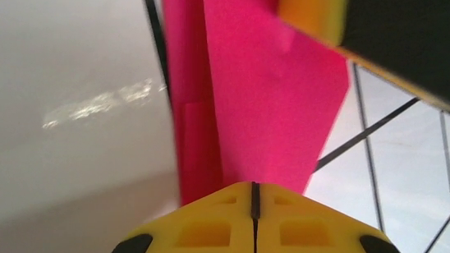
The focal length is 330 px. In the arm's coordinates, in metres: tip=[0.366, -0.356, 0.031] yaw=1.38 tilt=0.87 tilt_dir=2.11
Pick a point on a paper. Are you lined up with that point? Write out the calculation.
Paper: at (279, 86)
Where the gripper would land if lowered vertically: (215, 185)
Gap right in the image ≈ 0.028 m
Gap up in the image ≈ 0.035 m
Image right, in the arm's axes = (cos(yaw), sin(yaw)) = (cos(1.38), sin(1.38)) = (0.190, 0.982)
Image up, in the arm's axes = (-sin(yaw), cos(yaw)) = (-0.982, 0.190)
Move = gap right × image right + gap up × image up = 0.028 × (0.190, 0.982) + 0.035 × (-0.982, 0.190) = (-0.029, 0.034) m
New position = tip + move = (0.366, -0.356) + (-0.029, 0.034) = (0.337, -0.322) m
Distance to move = √((-0.029)² + 0.034²) = 0.045 m
Lined up (within 0.02 m)? 0.045 ≥ 0.02, so no
